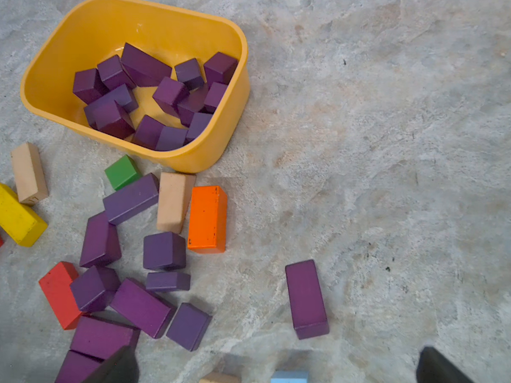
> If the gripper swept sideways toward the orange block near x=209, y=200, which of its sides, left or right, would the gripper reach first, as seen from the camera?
right
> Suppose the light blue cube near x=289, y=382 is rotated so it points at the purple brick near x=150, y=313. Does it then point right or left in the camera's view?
left
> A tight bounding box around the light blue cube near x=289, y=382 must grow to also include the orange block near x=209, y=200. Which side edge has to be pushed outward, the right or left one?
left
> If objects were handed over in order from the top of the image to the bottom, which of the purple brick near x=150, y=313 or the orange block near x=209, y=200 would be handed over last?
the purple brick
